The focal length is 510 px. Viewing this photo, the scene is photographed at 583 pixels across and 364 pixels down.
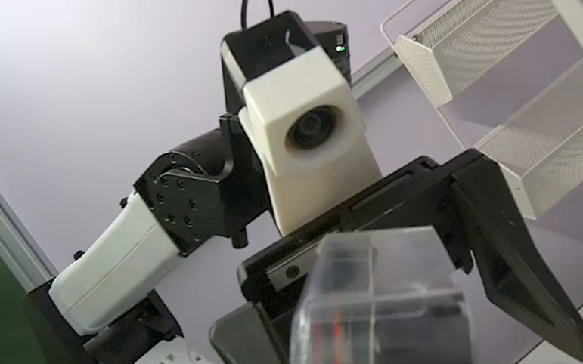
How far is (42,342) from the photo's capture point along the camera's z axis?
506mm

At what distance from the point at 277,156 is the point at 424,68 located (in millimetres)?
468

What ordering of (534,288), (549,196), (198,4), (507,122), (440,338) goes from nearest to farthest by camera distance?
(440,338)
(534,288)
(549,196)
(507,122)
(198,4)

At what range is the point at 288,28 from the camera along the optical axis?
0.593ft

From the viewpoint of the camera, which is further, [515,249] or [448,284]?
[515,249]

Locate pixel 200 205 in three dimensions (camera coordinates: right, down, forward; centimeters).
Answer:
(-5.3, 1.3, 33.3)

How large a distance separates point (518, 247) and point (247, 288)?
0.373 feet

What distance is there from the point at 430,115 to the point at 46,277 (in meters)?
0.544

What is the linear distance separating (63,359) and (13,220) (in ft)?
0.977

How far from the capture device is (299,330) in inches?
3.24

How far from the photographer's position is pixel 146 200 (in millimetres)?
375

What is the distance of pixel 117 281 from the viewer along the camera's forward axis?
451 mm

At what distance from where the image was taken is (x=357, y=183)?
238 millimetres

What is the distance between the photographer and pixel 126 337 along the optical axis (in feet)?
1.638

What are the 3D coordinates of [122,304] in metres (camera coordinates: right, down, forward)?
(-0.137, 0.097, 0.466)

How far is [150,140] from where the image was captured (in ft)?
2.362

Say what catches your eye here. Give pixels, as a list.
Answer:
- clear-cased square clock (386, 362)

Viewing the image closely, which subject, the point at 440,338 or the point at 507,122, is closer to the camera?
the point at 440,338
